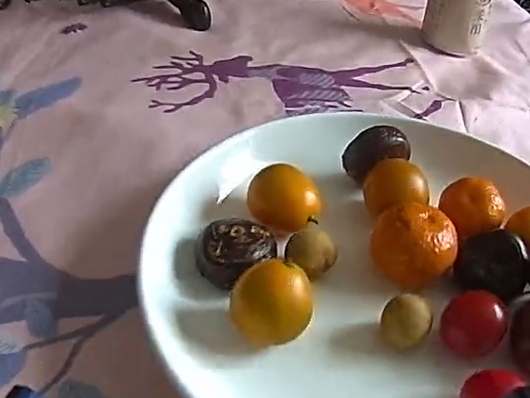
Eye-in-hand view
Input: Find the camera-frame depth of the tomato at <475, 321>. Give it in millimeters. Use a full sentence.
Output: The distance between the lens and the tomato at <475, 321> is 250 millimeters.
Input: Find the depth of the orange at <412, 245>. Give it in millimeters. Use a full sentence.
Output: The distance between the lens and the orange at <412, 245> is 275 millimeters.
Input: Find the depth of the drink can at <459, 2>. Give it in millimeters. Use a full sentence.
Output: The distance between the lens and the drink can at <459, 2> is 498 millimeters.
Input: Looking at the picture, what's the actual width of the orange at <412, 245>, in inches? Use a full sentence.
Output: In reality, the orange at <412, 245> is 1.7 inches wide.
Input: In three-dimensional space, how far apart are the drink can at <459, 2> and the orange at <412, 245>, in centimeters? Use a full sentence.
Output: As the crow flies, the drink can at <459, 2> to the orange at <412, 245> is 33.4 centimeters.
